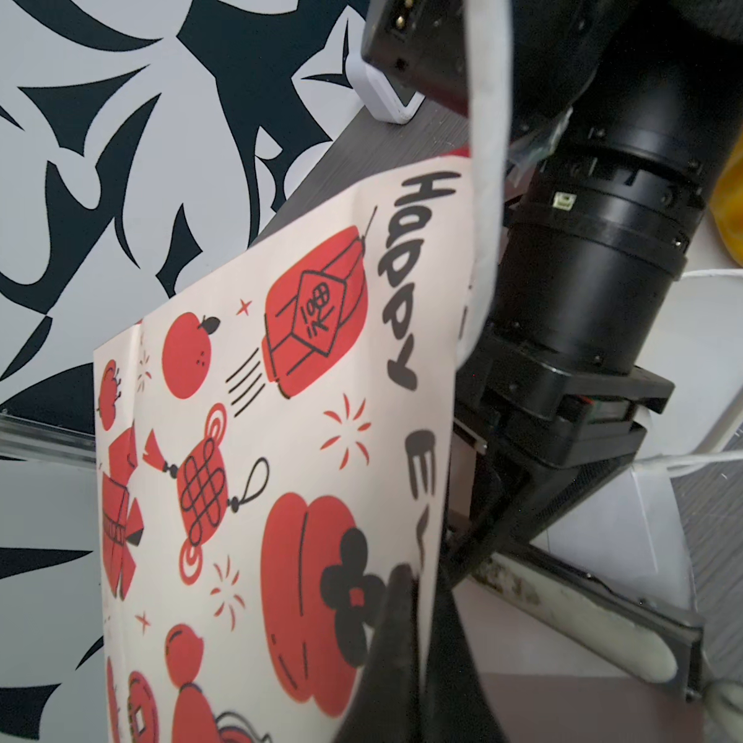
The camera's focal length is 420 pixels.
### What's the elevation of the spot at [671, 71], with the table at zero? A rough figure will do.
17 centimeters

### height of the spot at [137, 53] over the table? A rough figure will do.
19 centimeters

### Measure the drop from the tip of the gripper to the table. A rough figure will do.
17 centimeters

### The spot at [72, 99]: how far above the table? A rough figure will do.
21 centimeters

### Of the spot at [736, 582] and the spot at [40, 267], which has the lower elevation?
The spot at [736, 582]

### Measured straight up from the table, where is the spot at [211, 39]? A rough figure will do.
15 centimeters

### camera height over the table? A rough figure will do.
26 centimeters

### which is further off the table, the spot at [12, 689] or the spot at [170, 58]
The spot at [170, 58]

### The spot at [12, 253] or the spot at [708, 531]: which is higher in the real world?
The spot at [12, 253]

